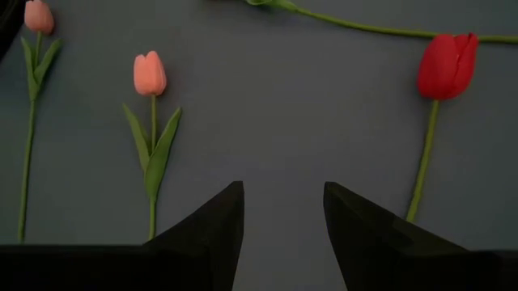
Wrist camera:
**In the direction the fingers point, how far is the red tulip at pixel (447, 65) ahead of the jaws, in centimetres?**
approximately 8.9 cm

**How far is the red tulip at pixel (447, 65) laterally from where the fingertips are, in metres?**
0.115 m right

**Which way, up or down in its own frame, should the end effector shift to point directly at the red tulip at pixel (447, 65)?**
up

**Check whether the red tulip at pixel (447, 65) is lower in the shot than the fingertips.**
no

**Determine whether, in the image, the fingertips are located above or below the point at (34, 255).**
above

